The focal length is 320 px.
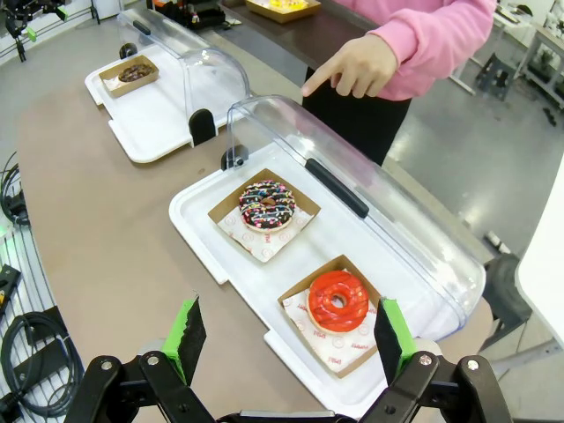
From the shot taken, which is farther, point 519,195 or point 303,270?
point 519,195

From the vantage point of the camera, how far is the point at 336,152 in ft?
1.30

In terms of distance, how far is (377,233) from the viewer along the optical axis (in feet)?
1.11

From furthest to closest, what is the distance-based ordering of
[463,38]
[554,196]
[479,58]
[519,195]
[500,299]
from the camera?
[479,58]
[519,195]
[500,299]
[554,196]
[463,38]

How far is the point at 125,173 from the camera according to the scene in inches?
22.90

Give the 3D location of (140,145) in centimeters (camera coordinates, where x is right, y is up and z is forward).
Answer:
(-29.9, 15.3, 61.6)

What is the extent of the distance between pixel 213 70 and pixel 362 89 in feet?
1.01

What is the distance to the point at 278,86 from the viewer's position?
6.937 ft

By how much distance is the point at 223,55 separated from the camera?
545 mm

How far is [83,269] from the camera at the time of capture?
0.47 meters

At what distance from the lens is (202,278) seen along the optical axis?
1.583 ft

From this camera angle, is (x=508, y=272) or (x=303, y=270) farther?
(x=508, y=272)

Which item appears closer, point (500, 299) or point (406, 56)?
point (406, 56)

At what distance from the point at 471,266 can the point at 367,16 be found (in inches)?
21.36

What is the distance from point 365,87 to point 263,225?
25.9cm

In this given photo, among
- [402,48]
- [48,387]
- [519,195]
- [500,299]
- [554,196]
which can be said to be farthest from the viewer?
[519,195]

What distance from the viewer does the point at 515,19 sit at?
5.990 ft

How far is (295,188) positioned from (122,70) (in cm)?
63.4

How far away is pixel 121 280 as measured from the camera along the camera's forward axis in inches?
18.32

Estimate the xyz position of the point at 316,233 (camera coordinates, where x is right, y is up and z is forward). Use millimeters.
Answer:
(58, -25, 538)

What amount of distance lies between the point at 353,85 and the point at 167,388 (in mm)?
398

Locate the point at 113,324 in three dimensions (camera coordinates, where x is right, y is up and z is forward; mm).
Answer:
(-260, -164, 425)

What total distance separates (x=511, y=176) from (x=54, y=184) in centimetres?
271.7
